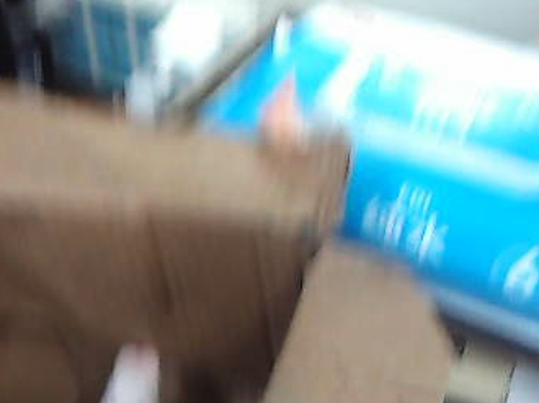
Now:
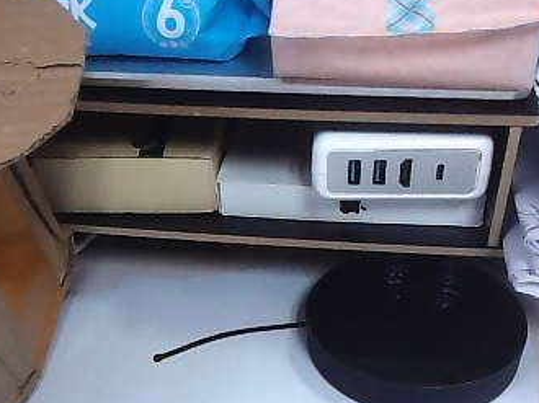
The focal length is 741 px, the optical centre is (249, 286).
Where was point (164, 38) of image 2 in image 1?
[509, 286]
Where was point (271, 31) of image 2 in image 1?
out of view
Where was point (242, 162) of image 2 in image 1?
[538, 372]
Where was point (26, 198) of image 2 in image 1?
hidden
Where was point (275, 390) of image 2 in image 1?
out of view
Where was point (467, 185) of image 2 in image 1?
out of view
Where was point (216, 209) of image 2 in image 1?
out of view
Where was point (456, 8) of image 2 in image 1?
out of view
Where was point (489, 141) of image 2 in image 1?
out of view
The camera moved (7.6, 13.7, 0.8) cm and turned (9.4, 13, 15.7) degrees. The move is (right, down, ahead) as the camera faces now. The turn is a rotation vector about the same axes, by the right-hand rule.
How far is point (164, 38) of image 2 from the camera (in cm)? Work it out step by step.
In image 1: (509, 286)
Lens distortion: small
Without the rotation = (509, 286) rotated by (-9.4, -13, -15.7) degrees = (341, 359)
Parallax in y = 359 - 38 = 321 px
Pixels from centre = 359 - 286 = 73 px
Depth = (focal length * move down - pixels from centre * move ahead) / parallax = (741 * 13.7 - 73 * 0.8) / 321 = (10151.7 - 58.4) / 321 = 10093.3 / 321 = 31.4 cm
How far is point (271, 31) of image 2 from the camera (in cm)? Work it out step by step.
In image 1: out of view, so can't triangulate
Depth ~ 28.3 cm
